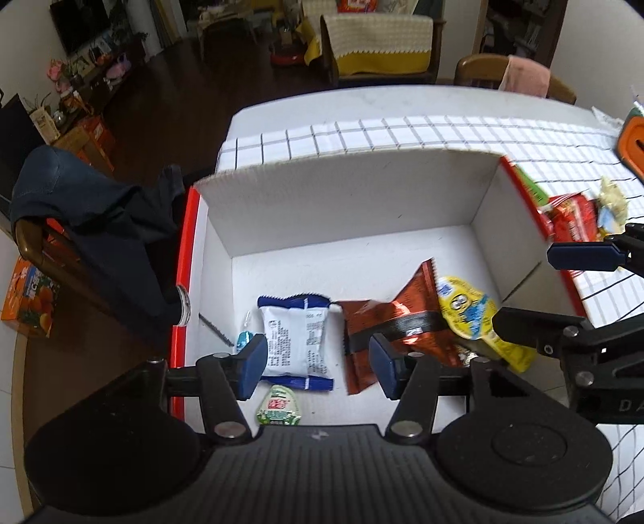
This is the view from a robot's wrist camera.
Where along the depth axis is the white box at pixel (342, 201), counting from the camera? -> The depth is 10.5 inches.
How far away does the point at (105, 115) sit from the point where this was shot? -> 81.4 inches.
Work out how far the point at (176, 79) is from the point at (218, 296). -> Close to 116.6 inches.
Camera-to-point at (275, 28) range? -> Approximately 105.8 inches.
